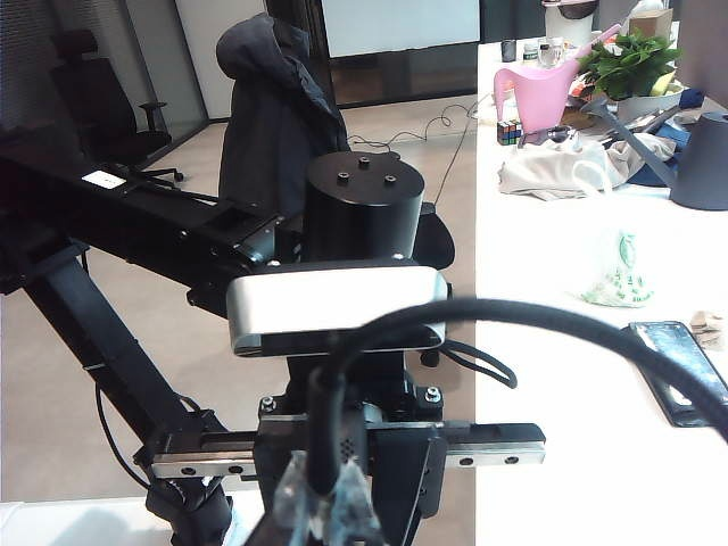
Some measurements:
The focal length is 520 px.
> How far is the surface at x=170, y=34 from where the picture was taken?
Roughly 490.0 centimeters.
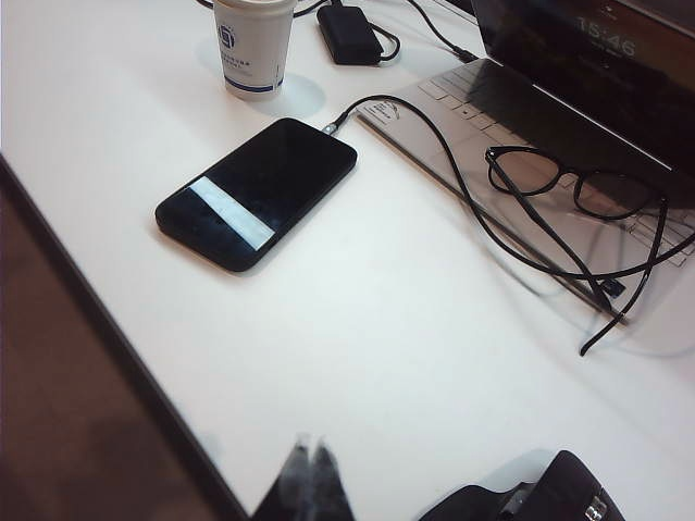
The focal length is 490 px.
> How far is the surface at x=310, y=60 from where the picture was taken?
Roughly 52.3 centimeters.
